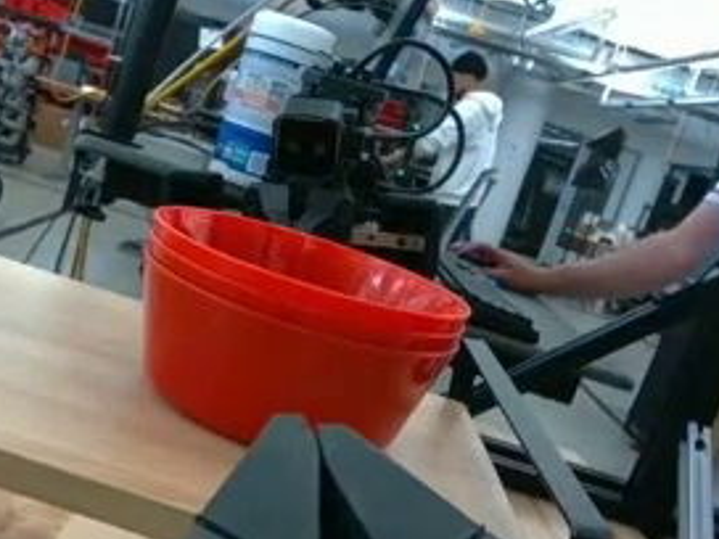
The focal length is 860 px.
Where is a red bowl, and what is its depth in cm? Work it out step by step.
Position in the image: (241, 368)
Endpoints: (145, 330), (406, 417)
Size in pixels = √((406 − 145)² + (417 − 330)²) = 275 px
Physical size ≈ 10.2 cm
Distance = focal length × physical size ÷ size in pixels = 860 × 10.2 ÷ 275 = 31.9 cm
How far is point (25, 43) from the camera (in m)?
3.922
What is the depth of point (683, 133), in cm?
409.7
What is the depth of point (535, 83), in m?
4.226
